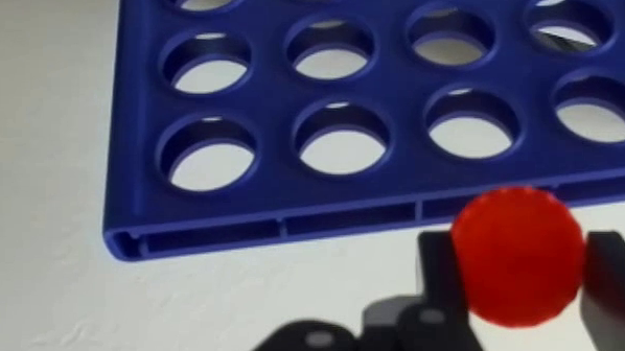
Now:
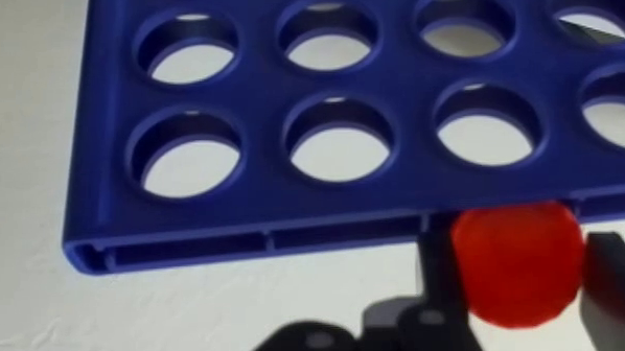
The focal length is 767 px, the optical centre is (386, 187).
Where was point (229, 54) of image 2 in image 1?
[242, 68]
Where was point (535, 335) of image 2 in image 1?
[535, 334]
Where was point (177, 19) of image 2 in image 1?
[196, 38]
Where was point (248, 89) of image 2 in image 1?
[260, 97]
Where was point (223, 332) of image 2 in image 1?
[236, 331]
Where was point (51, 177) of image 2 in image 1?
[74, 188]
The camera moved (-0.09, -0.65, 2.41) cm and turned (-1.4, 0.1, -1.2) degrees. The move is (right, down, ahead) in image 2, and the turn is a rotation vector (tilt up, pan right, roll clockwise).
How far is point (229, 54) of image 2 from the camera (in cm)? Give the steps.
Same point in image 1: (242, 68)
Lens distortion: small
Corrected for the turn = (242, 68) rotated by (1.4, -0.1, 1.2) degrees = (243, 46)
Disparity in x = 243 - 229 = 14 px
Pixels from centre = 243 - 386 = -143 px
Depth = (focal length * move right - pixels from centre * move ahead) / disparity = (767 * (-0.09) - (-143) * 2.41) / 14 = (-69.03 - (-344.63)) / 14 = 275.6 / 14 = 19.7 cm
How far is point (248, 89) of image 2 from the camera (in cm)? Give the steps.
Same point in image 1: (260, 97)
Lens distortion: small
Corrected for the turn = (260, 97) rotated by (1.4, -0.1, 1.2) degrees = (260, 75)
Disparity in y = 75 - 89 = -14 px
Pixels from centre = 75 - 187 = -112 px
Depth = (focal length * move down - pixels from centre * move ahead) / disparity = (767 * (-0.65) - (-112) * 2.41) / (-14) = (-498.55 - (-269.92)) / (-14) = -228.63 / (-14) = 16.3 cm
